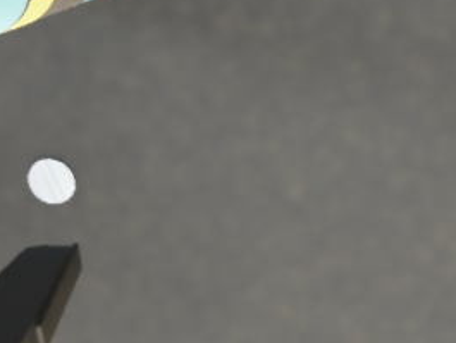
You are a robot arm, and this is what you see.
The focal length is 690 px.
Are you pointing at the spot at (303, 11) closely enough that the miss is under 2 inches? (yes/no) yes
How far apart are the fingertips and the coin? 10.3 inches
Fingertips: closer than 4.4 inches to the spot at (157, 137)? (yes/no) no
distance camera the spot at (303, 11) 12.4 inches
